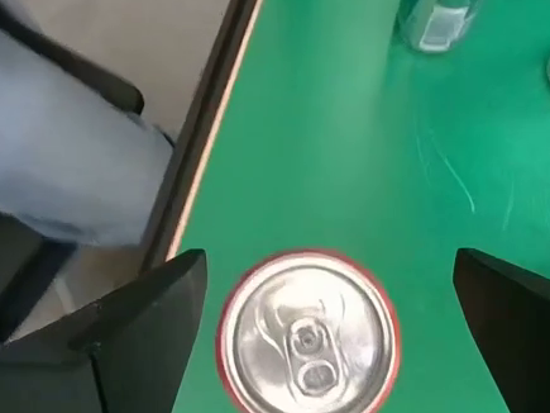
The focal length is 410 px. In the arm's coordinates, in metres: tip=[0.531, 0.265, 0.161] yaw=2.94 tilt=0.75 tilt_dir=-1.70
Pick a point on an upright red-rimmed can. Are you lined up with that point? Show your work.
Upright red-rimmed can: at (306, 340)
Spot straight below the gripper: (338, 285)
Error right in the image ≈ -0.010 m
Error up in the image ≈ -0.016 m
Image right, in the arm's axes = (cos(yaw), sin(yaw)) = (cos(2.94), sin(2.94)) = (-0.980, 0.200)
Image up, in the arm's axes = (-sin(yaw), cos(yaw)) = (-0.200, -0.980)
Move = error right × image right + error up × image up = -0.010 × (-0.980, 0.200) + (-0.016) × (-0.200, -0.980) = (0.013, 0.014) m
New position = tip + move = (0.531, 0.265) + (0.013, 0.014) = (0.544, 0.279) m
Distance to move = √(0.013² + 0.014²) = 0.019 m
Lined up (within 0.02 m)? 0.019 < 0.02, so yes
